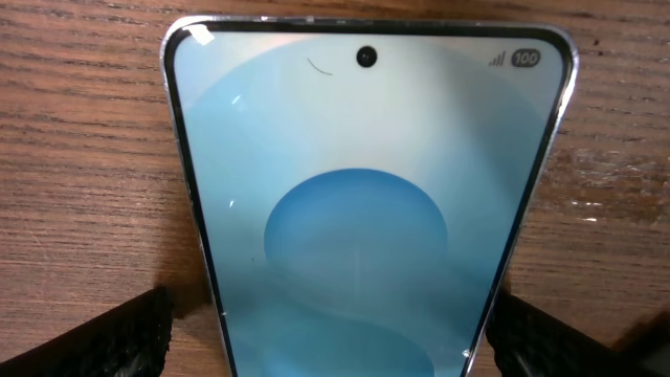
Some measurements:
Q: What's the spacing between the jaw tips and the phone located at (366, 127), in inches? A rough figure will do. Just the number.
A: 2
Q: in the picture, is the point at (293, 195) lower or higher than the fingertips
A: higher
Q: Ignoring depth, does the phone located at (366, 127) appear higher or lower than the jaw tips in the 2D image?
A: higher
